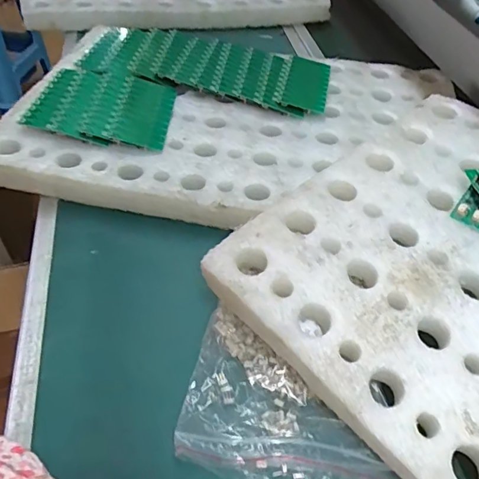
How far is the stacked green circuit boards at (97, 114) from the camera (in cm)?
58.0
